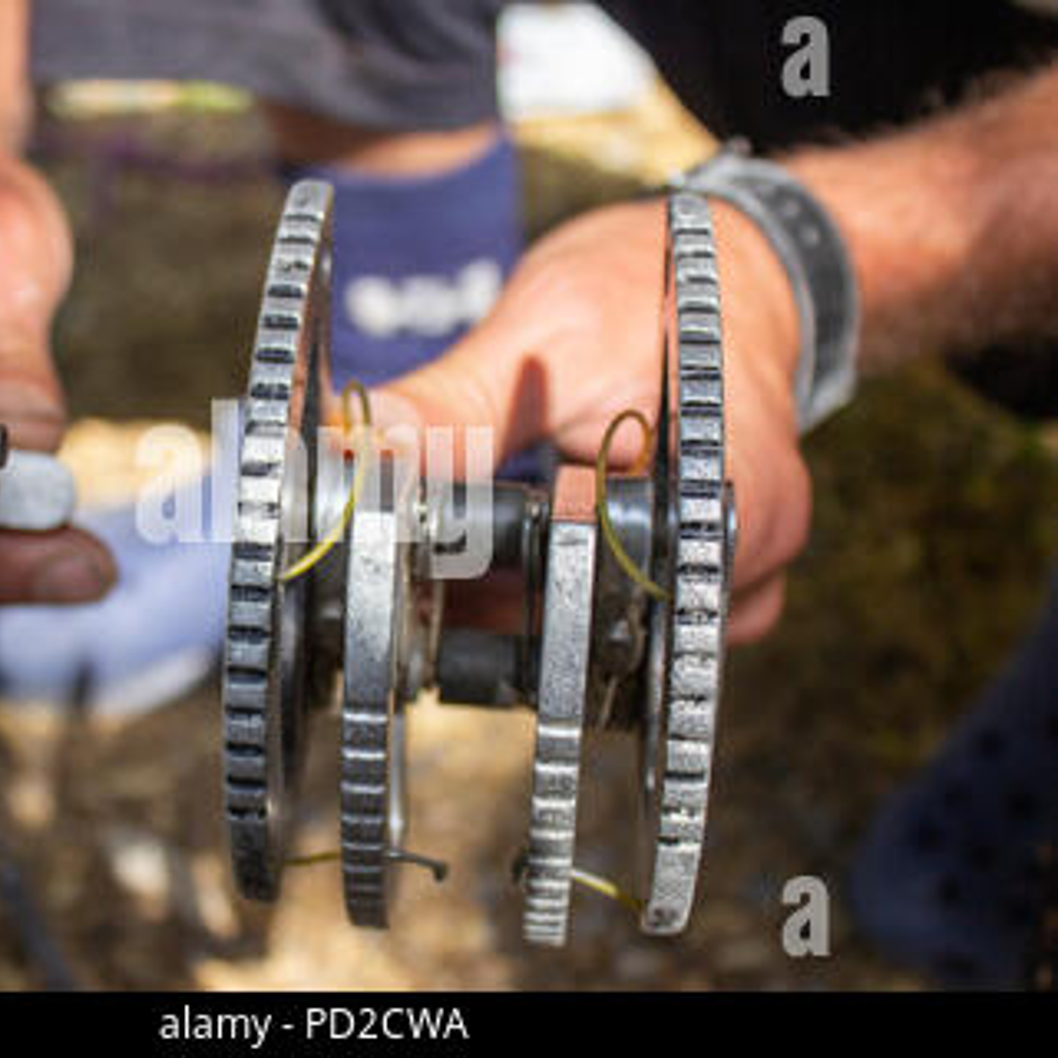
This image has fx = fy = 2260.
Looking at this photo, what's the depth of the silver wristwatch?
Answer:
Relative to the camera, the silver wristwatch sits at a depth of 522 millimetres.
